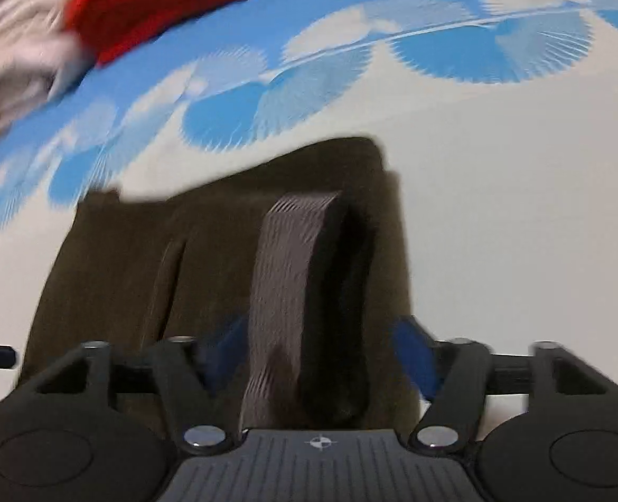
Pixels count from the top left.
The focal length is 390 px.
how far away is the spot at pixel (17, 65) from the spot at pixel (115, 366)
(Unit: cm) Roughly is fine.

122

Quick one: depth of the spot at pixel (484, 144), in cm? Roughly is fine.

32

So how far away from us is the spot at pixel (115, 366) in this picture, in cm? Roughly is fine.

8

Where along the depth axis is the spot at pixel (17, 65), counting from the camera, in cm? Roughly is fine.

82

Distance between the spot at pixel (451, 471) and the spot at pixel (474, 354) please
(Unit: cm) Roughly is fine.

4

